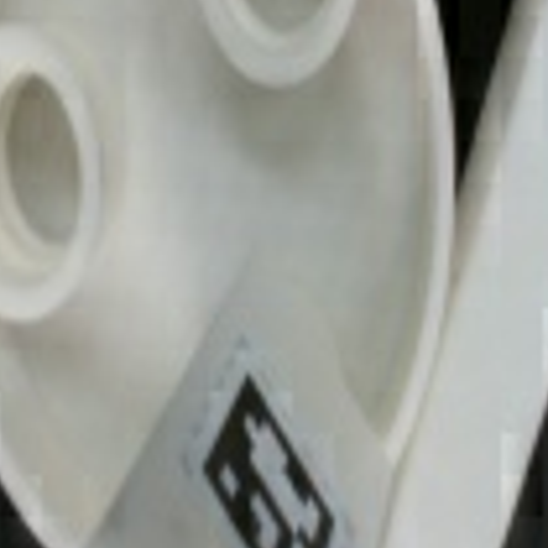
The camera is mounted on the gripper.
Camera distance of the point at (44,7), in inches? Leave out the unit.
6.9

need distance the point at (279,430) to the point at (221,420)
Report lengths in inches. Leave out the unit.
0.5

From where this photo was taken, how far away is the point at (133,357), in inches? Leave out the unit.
7.3

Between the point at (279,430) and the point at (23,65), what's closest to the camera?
point at (279,430)

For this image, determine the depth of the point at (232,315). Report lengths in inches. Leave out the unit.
5.4

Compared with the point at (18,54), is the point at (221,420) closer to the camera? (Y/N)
Y

